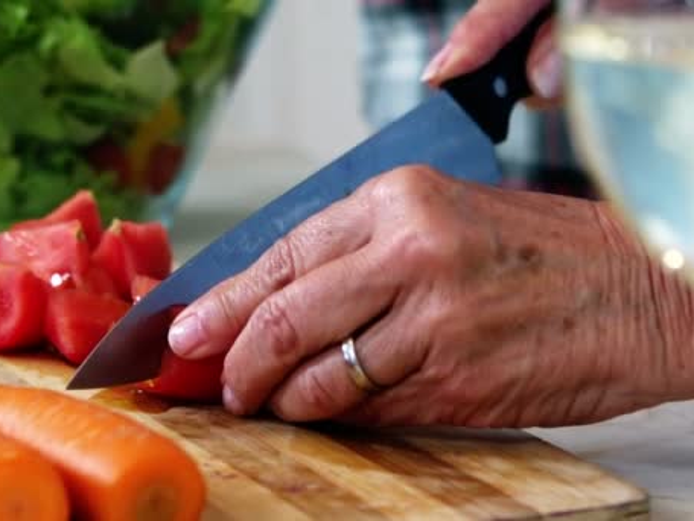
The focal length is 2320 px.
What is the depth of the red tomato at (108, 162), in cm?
112.2
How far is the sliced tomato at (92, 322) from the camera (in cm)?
89.4
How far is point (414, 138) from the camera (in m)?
0.864
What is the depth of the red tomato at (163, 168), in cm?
115.9
